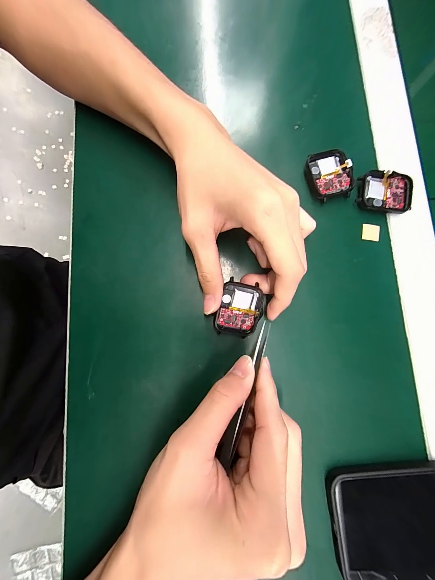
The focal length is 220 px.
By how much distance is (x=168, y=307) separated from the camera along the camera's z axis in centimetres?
21.9

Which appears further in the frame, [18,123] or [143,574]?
[18,123]

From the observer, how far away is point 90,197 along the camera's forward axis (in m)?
0.218

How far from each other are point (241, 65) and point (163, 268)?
2.632ft

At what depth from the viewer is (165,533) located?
0.118 metres

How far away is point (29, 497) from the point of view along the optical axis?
826 mm

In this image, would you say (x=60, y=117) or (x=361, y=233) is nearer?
(x=361, y=233)

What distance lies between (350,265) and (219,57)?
2.649ft

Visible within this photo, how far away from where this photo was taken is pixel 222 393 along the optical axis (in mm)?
143

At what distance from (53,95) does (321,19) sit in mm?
1237

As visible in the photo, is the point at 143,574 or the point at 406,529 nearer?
the point at 143,574

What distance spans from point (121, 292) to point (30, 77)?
160.1 cm

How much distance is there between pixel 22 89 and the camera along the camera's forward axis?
1.125 m

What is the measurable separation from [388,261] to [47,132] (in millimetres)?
1489

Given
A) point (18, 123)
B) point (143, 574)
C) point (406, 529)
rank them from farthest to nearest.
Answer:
1. point (18, 123)
2. point (406, 529)
3. point (143, 574)

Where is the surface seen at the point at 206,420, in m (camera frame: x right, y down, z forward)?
(-0.007, 0.080, 0.137)

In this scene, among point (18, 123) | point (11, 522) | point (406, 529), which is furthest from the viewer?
point (18, 123)

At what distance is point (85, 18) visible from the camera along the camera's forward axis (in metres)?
0.188

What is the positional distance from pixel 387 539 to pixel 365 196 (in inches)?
10.90

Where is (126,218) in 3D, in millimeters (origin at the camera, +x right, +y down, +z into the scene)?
(-87, -69, 214)

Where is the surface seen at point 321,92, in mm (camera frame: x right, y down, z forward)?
(309, -587, 665)

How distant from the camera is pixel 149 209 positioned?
212 mm

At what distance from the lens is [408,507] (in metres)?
0.172
